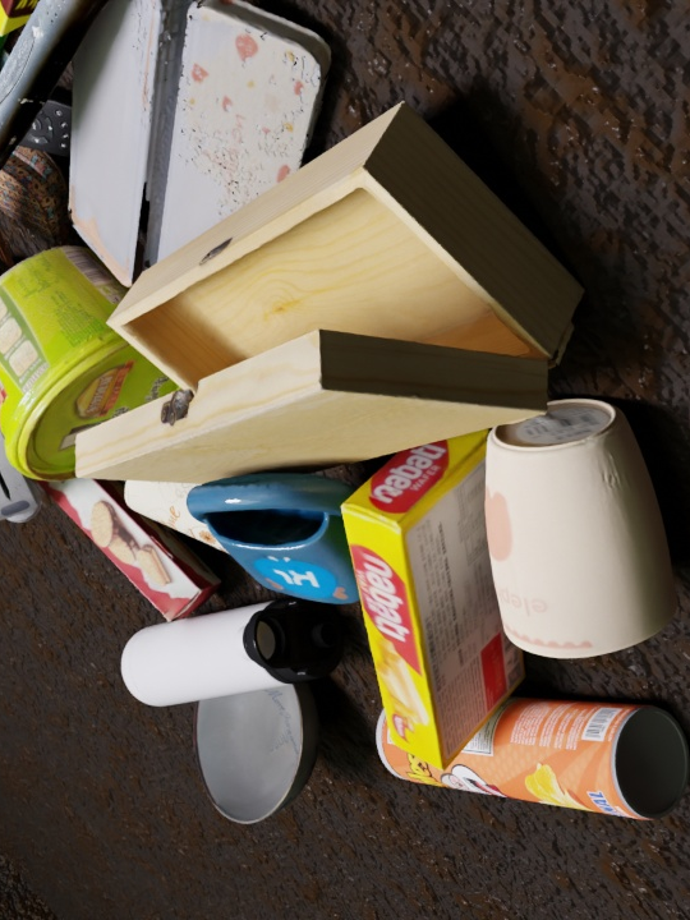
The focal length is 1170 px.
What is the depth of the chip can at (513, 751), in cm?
73.8
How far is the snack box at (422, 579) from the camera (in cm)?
67.1
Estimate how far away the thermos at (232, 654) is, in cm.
91.5
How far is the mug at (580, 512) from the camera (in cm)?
57.7
